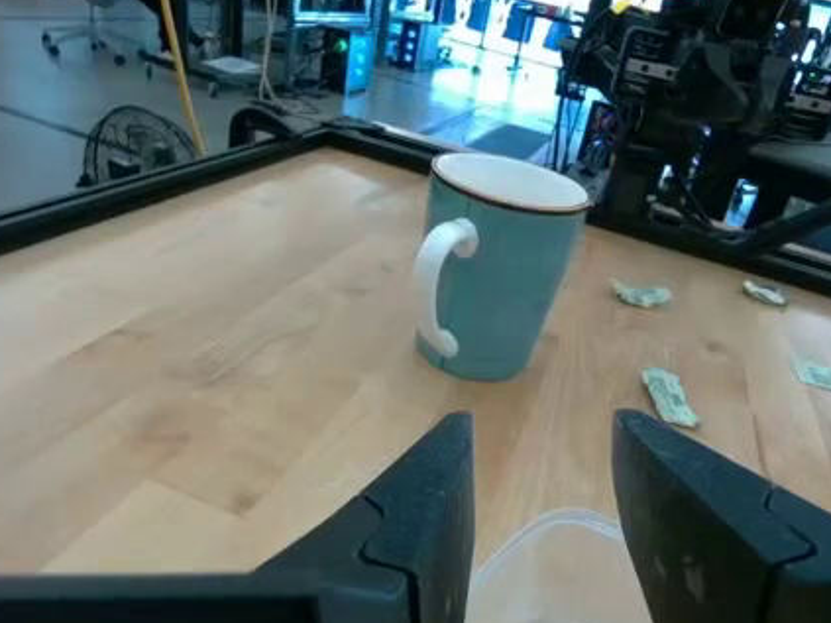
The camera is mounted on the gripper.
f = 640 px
How far does the TCP still need to travel forward to reach the level of the mug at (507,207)? No need to be exact.
About 24 centimeters
